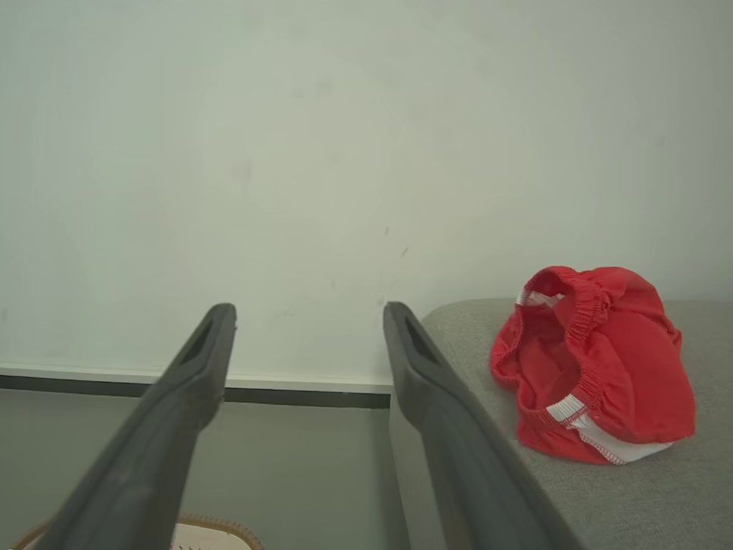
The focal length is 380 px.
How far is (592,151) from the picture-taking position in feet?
1.993

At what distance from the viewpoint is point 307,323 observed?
0.686m

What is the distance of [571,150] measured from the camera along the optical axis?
60.5 cm

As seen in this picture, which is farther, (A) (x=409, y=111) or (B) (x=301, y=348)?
(B) (x=301, y=348)

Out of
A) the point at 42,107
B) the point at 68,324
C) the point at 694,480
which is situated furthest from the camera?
the point at 68,324

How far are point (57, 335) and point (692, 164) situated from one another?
1159 mm

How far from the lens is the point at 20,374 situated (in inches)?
26.62

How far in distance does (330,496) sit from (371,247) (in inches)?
16.61

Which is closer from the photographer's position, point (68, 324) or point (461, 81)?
point (461, 81)

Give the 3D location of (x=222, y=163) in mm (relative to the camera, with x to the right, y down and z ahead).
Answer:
(-228, -177, 580)

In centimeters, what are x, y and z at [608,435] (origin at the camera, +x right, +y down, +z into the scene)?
(17.3, 11.5, 27.1)

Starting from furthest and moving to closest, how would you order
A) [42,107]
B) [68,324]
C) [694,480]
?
[68,324], [42,107], [694,480]

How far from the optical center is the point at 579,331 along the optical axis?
1.021ft

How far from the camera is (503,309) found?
19.63 inches

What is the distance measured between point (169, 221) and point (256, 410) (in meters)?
0.409

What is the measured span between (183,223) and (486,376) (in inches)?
20.66

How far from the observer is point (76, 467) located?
1.830 ft

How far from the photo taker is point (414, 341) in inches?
3.93

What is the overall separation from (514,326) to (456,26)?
16.31 inches

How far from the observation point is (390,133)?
582mm

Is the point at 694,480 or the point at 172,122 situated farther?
the point at 172,122

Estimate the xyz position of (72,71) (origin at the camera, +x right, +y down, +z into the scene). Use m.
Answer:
(-0.439, -0.308, 0.517)

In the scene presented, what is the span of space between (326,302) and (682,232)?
0.606m
